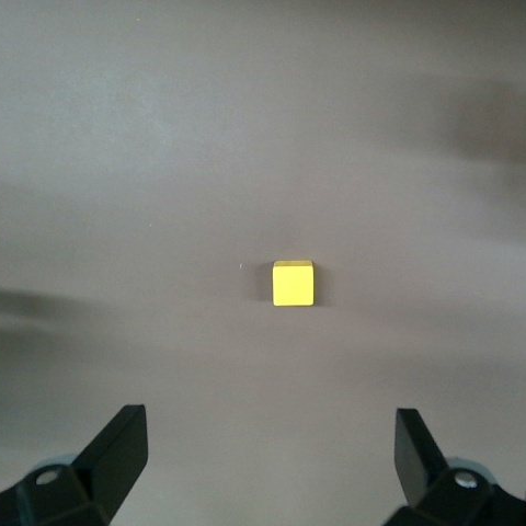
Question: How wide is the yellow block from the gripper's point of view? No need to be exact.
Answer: 48 millimetres

